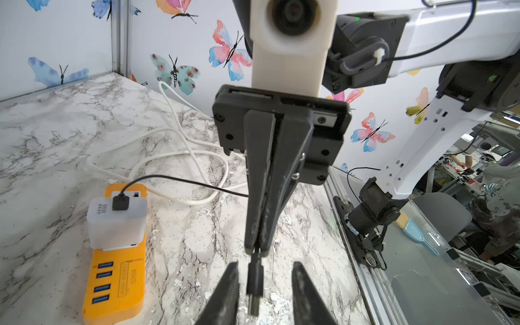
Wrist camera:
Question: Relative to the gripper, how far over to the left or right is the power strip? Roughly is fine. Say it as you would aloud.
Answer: left sixteen centimetres

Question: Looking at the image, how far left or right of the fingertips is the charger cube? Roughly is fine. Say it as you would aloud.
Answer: left fifteen centimetres

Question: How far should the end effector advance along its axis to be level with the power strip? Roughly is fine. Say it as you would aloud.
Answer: six centimetres

